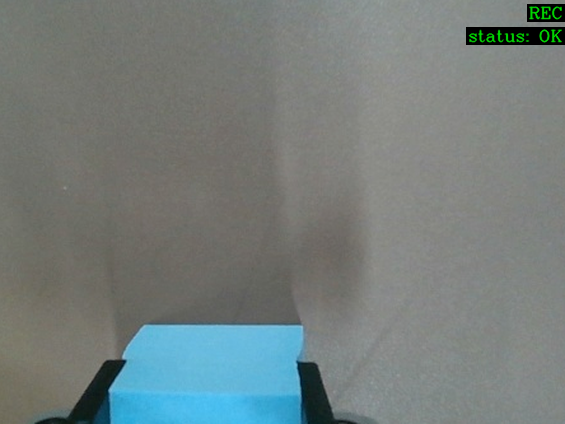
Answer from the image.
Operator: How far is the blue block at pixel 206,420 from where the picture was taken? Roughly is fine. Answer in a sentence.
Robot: I'd estimate 0.13 m.
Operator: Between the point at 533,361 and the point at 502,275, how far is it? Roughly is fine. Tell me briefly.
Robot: Close to 0.03 m.
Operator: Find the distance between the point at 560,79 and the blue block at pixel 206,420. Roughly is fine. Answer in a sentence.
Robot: It's about 0.16 m.
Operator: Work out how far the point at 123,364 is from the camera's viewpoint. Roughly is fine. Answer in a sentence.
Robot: The camera is 0.14 m from the point at 123,364.
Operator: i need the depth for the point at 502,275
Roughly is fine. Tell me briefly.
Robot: About 0.18 m.
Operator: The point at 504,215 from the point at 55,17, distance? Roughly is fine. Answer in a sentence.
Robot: They're about 0.18 m apart.
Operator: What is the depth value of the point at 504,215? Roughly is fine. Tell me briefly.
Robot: 0.18 m, roughly.
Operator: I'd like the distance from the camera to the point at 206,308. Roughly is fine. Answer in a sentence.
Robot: It's about 0.19 m away.
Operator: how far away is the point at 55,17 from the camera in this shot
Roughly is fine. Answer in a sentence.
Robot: The point at 55,17 sits about 0.18 m away.
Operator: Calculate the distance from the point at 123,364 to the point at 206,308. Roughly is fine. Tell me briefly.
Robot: roughly 0.05 m
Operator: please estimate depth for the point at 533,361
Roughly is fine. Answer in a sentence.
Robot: The camera is 0.19 m from the point at 533,361.
